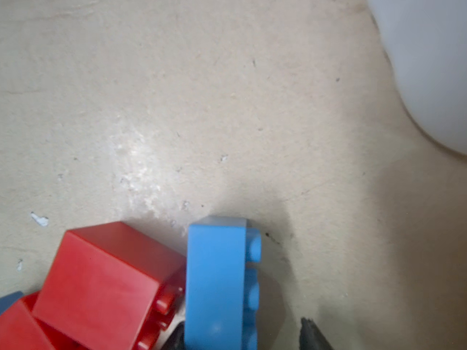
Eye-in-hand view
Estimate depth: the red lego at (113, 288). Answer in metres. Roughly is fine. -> It's 0.08 m away.
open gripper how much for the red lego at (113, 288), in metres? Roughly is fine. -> That'd be about 0.05 m.
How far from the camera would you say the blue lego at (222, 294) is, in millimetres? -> Approximately 78 mm.
